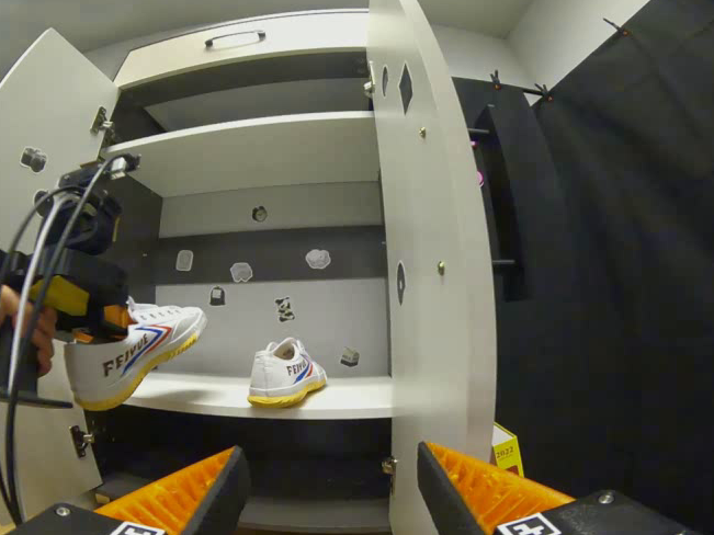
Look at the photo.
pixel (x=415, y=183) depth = 250 mm
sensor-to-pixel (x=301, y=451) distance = 605 mm
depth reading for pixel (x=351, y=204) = 737 mm
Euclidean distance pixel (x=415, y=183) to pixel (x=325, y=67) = 442 mm
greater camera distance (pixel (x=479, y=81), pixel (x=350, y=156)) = pixel (x=479, y=81)
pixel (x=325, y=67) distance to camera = 526 mm
